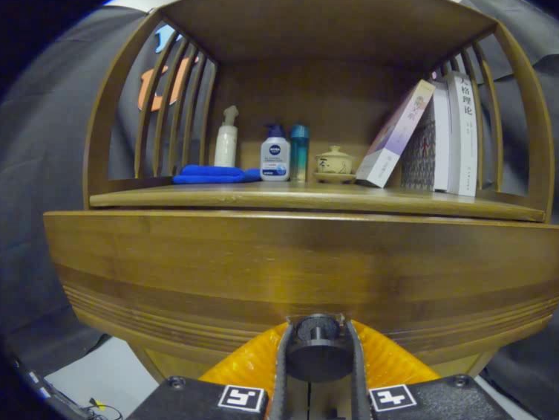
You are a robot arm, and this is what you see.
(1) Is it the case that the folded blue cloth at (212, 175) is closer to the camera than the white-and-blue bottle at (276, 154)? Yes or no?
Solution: yes
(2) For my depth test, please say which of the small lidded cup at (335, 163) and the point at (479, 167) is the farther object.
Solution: the small lidded cup at (335, 163)
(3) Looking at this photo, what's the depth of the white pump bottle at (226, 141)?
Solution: 48.3 centimeters
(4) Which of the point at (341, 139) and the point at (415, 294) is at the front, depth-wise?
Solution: the point at (415, 294)
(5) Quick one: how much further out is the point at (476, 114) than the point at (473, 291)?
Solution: 15.2 centimeters
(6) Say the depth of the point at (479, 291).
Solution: 11.0 centimeters
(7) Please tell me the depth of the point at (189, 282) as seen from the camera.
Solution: 14.0 centimeters
